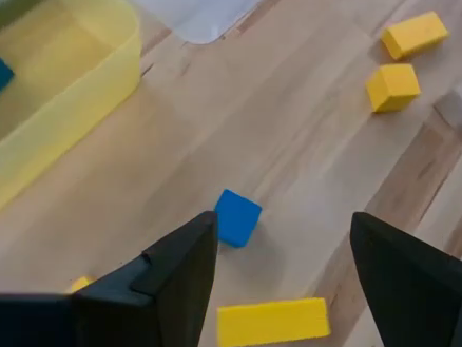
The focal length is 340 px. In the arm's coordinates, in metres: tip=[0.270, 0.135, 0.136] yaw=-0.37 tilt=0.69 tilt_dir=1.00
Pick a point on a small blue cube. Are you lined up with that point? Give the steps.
Small blue cube: at (237, 210)
Going straight down, the gripper lands at: (240, 260)
Offset right in the picture ≈ -0.006 m
Offset up in the picture ≈ 0.031 m
Picture right, in the arm's axes = (cos(yaw), sin(yaw)) = (cos(-0.37), sin(-0.37)) = (0.932, -0.362)
Picture up, in the arm's axes = (-sin(yaw), cos(yaw)) = (0.362, 0.932)
Move = offset right × picture right + offset up × picture up = -0.006 × (0.932, -0.362) + 0.031 × (0.362, 0.932) = (0.006, 0.031) m
Target = tip + move = (0.270, 0.135) + (0.006, 0.031) = (0.276, 0.166) m
Distance to move = √(0.006² + 0.031²) = 0.032 m
Lined up (within 0.02 m)? 0.032 ≥ 0.02, so no
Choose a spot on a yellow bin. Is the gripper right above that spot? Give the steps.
Yellow bin: at (69, 45)
Going straight down, the gripper lands at: (240, 260)
Offset right in the picture ≈ -0.144 m
Offset up in the picture ≈ 0.167 m
Picture right, in the arm's axes = (cos(yaw), sin(yaw)) = (cos(-0.37), sin(-0.37)) = (0.932, -0.362)
Picture up, in the arm's axes = (-sin(yaw), cos(yaw)) = (0.362, 0.932)
Move = offset right × picture right + offset up × picture up = -0.144 × (0.932, -0.362) + 0.167 × (0.362, 0.932) = (-0.074, 0.208) m
Target = tip + move = (0.270, 0.135) + (-0.074, 0.208) = (0.196, 0.343) m
Distance to move = √((-0.074)² + 0.208²) = 0.221 m
Lined up (within 0.02 m)? 0.221 ≥ 0.02, so no
